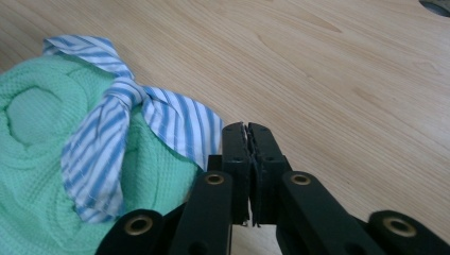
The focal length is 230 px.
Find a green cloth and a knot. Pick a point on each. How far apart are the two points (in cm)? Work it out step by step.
Green cloth: at (53, 87), depth ≈ 15.5 cm
Knot: at (124, 89), depth ≈ 14.1 cm
Gap across the image ≈ 5.5 cm
Depth gap = 15.5 − 14.1 = 1.4 cm
Straight-line distance = √(gap across the image² + depth gap²) = √(5.5² + 1.4²) = 5.7 cm
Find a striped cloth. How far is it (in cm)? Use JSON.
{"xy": [186, 124], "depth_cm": 14.1}
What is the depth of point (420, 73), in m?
0.181
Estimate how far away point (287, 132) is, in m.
0.158
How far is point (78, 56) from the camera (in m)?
0.161
